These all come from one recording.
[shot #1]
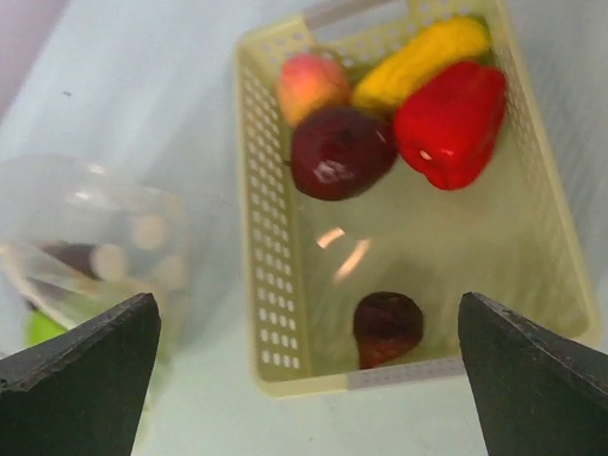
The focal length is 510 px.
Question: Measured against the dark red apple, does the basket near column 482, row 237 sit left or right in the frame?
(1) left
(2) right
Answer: 2

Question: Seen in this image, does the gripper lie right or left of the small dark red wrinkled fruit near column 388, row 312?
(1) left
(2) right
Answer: 1

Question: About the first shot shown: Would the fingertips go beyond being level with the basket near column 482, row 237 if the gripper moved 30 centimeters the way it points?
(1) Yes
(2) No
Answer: 1

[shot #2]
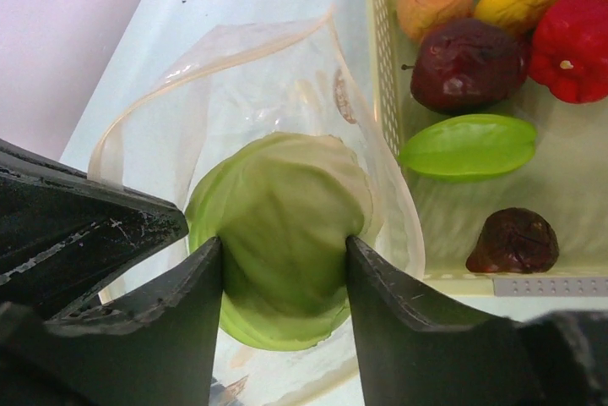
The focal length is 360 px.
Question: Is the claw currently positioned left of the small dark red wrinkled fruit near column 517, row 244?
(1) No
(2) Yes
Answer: 2

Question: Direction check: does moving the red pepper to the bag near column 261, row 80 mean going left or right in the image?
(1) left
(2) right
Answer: 1

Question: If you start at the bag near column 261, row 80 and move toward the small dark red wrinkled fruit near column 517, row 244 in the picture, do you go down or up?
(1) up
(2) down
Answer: 2

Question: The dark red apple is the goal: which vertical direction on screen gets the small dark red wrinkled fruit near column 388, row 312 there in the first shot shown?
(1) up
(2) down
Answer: 1

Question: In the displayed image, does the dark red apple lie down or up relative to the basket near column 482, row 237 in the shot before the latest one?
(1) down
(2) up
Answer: 2

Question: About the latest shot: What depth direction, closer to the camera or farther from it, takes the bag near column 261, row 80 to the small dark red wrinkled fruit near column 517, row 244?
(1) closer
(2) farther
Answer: 1

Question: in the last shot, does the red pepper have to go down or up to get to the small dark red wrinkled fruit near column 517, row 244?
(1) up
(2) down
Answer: 2

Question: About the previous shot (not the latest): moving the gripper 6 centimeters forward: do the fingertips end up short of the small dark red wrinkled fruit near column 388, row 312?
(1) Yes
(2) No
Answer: 1

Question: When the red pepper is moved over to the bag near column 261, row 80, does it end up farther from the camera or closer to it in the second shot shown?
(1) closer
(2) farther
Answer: 2

